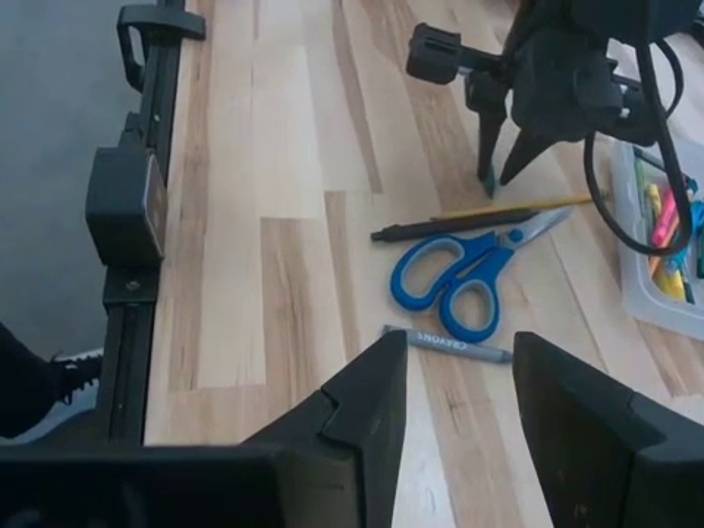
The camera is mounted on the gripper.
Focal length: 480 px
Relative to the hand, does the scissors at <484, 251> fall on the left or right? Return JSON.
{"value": "right"}
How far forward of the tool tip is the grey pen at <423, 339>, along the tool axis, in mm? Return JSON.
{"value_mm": 158}
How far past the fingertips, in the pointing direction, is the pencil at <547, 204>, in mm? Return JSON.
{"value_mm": 297}
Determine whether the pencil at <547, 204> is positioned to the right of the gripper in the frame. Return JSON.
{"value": true}
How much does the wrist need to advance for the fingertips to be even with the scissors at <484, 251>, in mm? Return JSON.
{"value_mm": 222}
